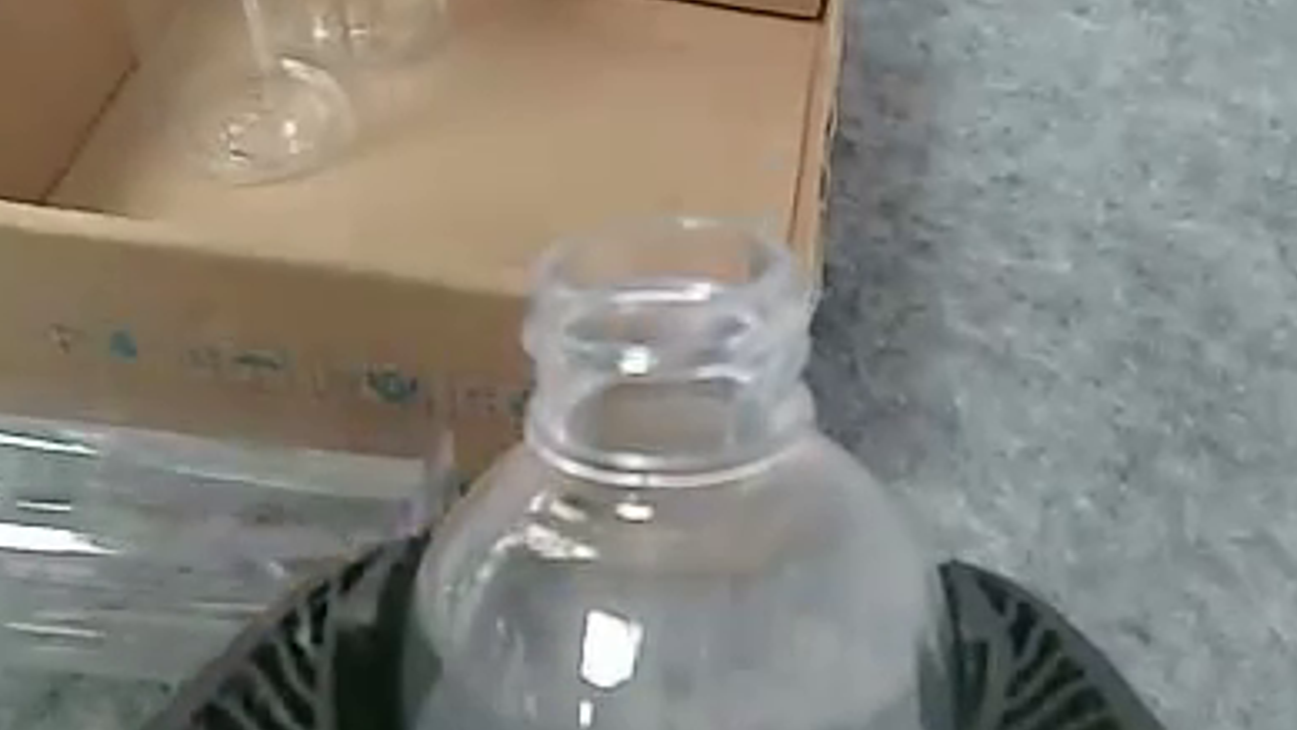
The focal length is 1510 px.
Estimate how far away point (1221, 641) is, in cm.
23.0
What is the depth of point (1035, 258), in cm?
27.6
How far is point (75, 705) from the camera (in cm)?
22.2
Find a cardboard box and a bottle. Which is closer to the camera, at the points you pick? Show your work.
Cardboard box: at (31, 235), depth ≈ 21.2 cm
Bottle: at (675, 608), depth ≈ 11.1 cm
Compare the depths: 11.1 < 21.2
Closer: bottle
